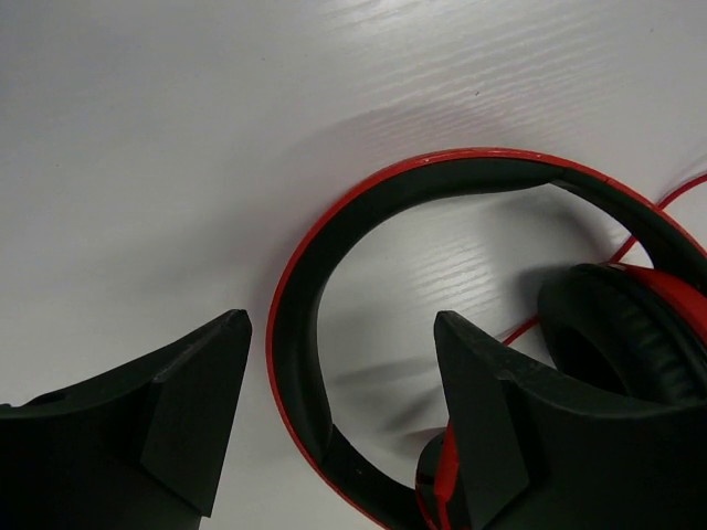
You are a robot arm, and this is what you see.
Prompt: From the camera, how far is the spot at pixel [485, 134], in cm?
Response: 17.7 cm

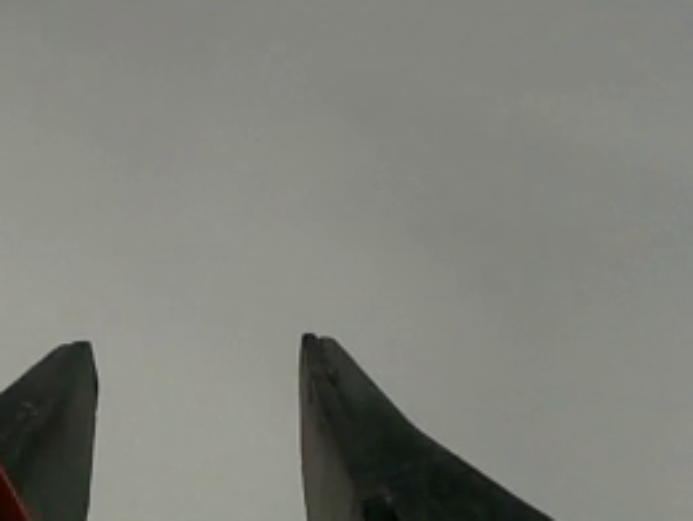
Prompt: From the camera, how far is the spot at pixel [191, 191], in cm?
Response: 37.1 cm

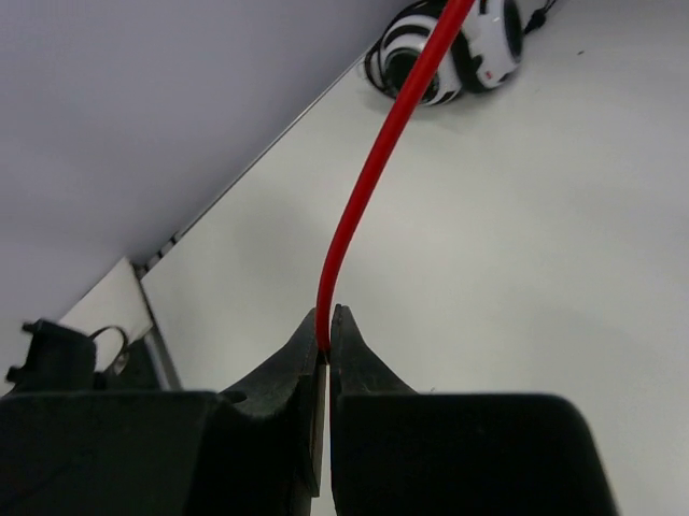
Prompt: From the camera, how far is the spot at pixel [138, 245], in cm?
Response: 66.7 cm

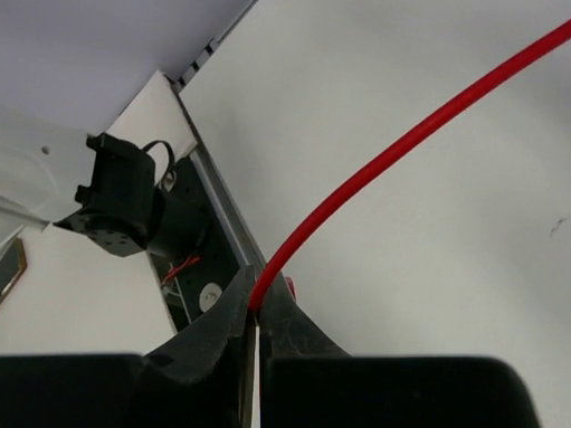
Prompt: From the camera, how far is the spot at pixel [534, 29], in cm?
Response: 31.6 cm

